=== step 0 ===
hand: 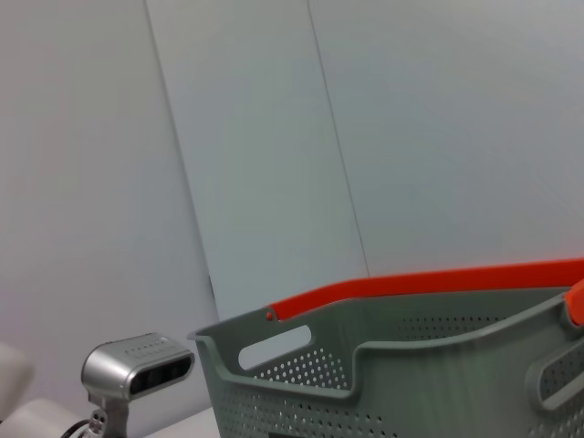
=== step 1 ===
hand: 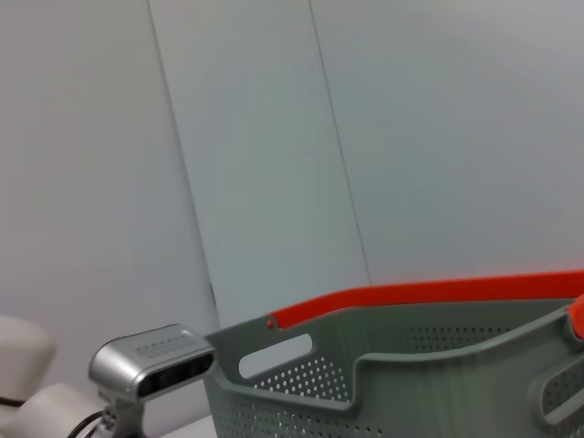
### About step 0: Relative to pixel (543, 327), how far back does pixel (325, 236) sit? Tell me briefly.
423 mm farther.

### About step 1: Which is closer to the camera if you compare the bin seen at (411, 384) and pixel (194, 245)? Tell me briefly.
The bin seen at (411, 384).

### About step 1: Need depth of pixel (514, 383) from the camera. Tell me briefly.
Pixel (514, 383) sits about 345 mm away.

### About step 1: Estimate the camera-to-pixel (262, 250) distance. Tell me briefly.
Estimated at 904 mm.

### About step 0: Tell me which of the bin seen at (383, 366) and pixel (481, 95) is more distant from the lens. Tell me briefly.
Pixel (481, 95).

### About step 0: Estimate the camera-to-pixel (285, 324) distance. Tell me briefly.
Close to 684 mm.

